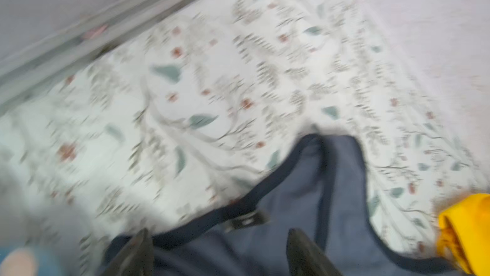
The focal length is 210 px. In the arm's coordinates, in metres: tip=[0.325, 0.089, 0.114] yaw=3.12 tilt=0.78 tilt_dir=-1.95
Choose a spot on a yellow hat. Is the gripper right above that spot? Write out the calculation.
Yellow hat: pixel (475, 242)
Spot straight below the gripper: (188, 208)
Offset right in the image ≈ 0.399 m
Offset up in the image ≈ -0.055 m
Image right, in the arm's axes = (cos(yaw), sin(yaw)) = (cos(3.12), sin(3.12)) = (-1.000, 0.022)
Image up, in the arm's axes = (-sin(yaw), cos(yaw)) = (-0.022, -1.000)
Move = offset right · image right + offset up · image up = 0.399 · (-1.000, 0.022) + (-0.055) · (-0.022, -1.000) = (-0.398, 0.064) m
New position = tip + move = (0.325, 0.089) + (-0.398, 0.064) = (-0.073, 0.153) m
Distance to move = √((-0.398)² + 0.064²) = 0.403 m
Lined up (within 0.02 m)? 0.403 ≥ 0.02, so no
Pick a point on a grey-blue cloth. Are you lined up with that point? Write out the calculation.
Grey-blue cloth: pixel (218, 269)
Spot straight below the gripper: (188, 208)
Offset right in the image ≈ 0.030 m
Offset up in the image ≈ -0.050 m
Image right, in the arm's axes = (cos(yaw), sin(yaw)) = (cos(3.12), sin(3.12)) = (-1.000, 0.022)
Image up, in the arm's axes = (-sin(yaw), cos(yaw)) = (-0.022, -1.000)
Move = offset right · image right + offset up · image up = 0.030 · (-1.000, 0.022) + (-0.050) · (-0.022, -1.000) = (-0.029, 0.051) m
New position = tip + move = (0.325, 0.089) + (-0.029, 0.051) = (0.296, 0.140) m
Distance to move = √((-0.029)² + 0.051²) = 0.059 m
Lined up (within 0.02 m)? 0.059 ≥ 0.02, so no
